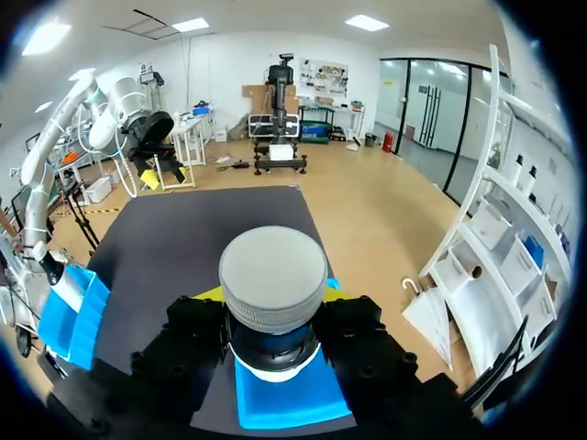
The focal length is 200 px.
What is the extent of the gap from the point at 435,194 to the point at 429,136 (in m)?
1.279

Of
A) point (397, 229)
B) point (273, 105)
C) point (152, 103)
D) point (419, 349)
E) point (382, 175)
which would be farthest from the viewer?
point (152, 103)

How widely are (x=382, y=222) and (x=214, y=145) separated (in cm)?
326.6

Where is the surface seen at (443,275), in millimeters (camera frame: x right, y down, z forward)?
(1110, 422, 947)

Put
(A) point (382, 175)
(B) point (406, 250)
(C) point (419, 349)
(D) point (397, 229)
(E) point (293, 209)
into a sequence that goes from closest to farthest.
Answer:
1. (E) point (293, 209)
2. (C) point (419, 349)
3. (B) point (406, 250)
4. (D) point (397, 229)
5. (A) point (382, 175)

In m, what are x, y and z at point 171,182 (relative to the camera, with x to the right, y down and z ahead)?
(-1.478, -0.423, 2.270)

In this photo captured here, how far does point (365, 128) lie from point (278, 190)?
4.631 metres

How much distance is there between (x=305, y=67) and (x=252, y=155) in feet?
7.940

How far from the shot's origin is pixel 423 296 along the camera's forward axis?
0.930 metres

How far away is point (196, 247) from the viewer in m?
0.455

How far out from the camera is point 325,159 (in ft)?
9.733

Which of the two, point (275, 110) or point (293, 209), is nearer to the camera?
point (293, 209)

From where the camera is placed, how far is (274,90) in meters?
2.087

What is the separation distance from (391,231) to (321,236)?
706 millimetres

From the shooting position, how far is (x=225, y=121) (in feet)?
12.066

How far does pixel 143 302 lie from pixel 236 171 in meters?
2.415

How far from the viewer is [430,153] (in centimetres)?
268.0

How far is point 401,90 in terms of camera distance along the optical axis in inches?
117.48

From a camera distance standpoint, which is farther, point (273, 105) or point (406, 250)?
point (273, 105)

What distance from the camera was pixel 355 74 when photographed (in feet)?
11.185

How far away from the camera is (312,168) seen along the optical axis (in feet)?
8.777

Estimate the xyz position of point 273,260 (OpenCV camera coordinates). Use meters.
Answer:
(-0.003, 0.015, 0.063)

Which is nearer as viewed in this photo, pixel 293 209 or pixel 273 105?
pixel 293 209
